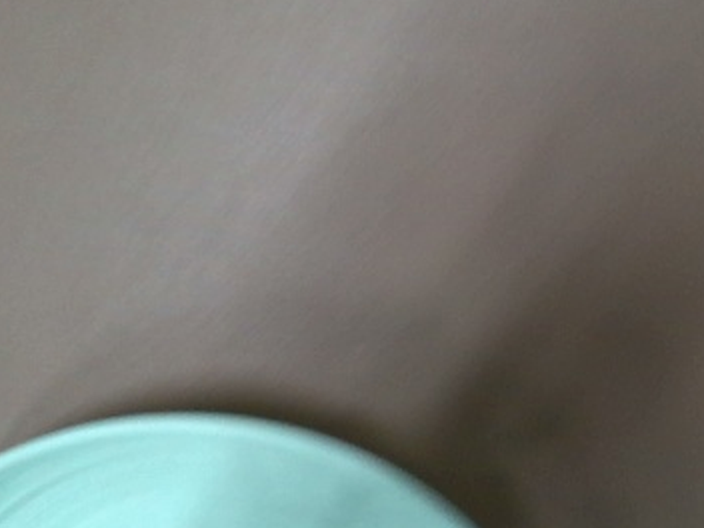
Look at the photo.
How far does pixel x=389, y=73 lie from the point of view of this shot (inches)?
~8 in
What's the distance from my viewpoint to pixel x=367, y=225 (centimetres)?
~21 cm
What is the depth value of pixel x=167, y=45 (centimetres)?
~21 cm
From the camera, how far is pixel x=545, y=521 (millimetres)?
~213 mm
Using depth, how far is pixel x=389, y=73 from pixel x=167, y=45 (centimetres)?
~6 cm
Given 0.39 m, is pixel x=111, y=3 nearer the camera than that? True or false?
true
